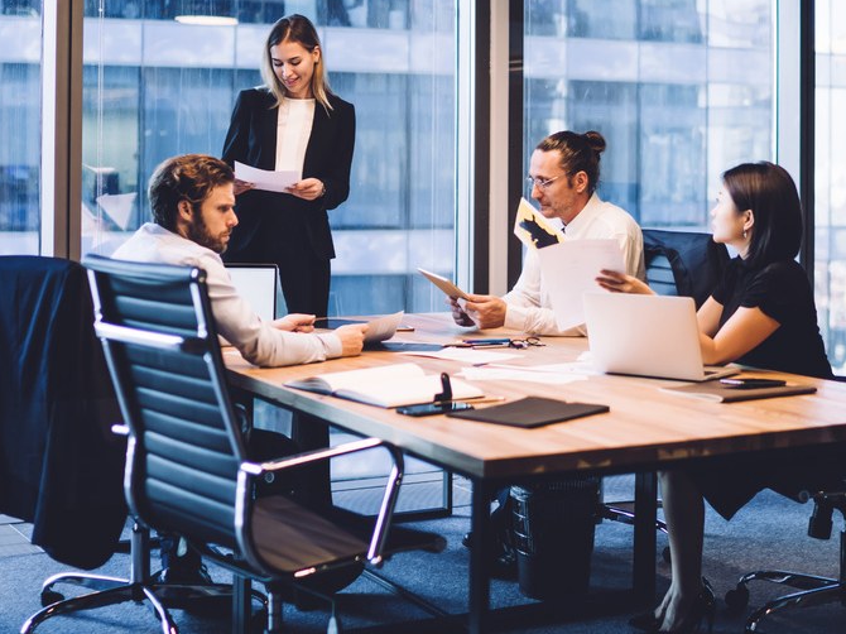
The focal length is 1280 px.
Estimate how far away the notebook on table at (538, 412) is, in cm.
235.9
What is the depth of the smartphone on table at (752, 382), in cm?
272.3
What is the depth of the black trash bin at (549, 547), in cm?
356.8
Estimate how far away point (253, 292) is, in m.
3.713
